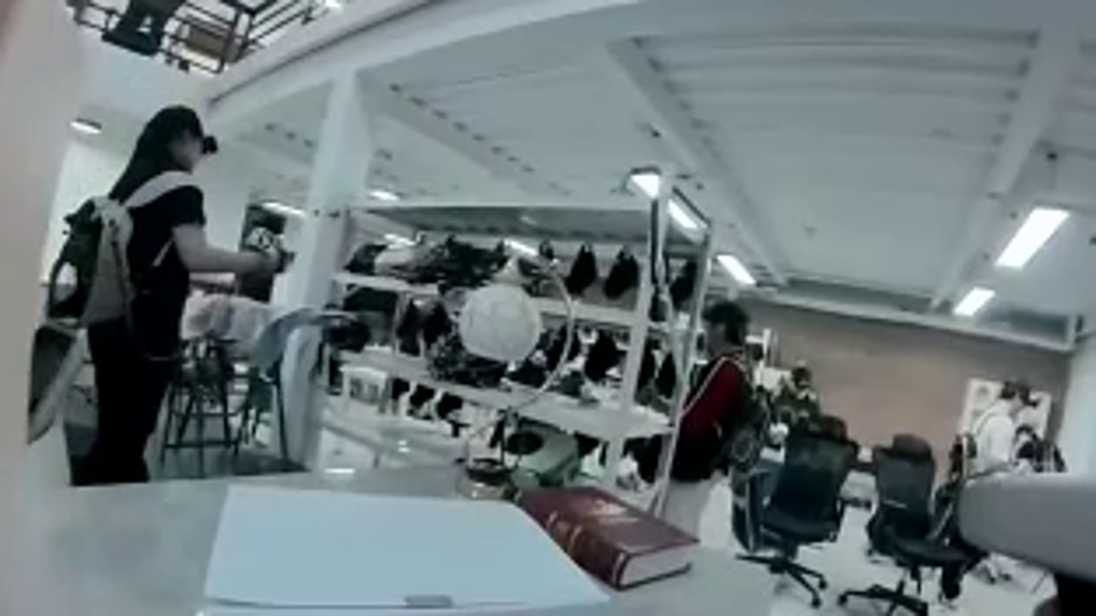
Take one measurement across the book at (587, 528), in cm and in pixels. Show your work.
Actual size ≈ 23.7 cm
Endpoints: (519, 495), (676, 573)
Size in the image = sqrt((676 - 519)^2 + (573 - 495)^2) = 175 px
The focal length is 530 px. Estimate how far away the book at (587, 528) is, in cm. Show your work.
Distance from the camera = focal length * actual size / size in the image = 530 * 23.7 / 175 = 71.8 cm
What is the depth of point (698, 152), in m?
3.338
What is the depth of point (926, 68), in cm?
195.6
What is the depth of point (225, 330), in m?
1.950
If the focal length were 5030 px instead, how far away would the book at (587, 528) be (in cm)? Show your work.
Distance from the camera = focal length * actual size / size in the image = 5030 * 23.7 / 175 = 681.2 cm
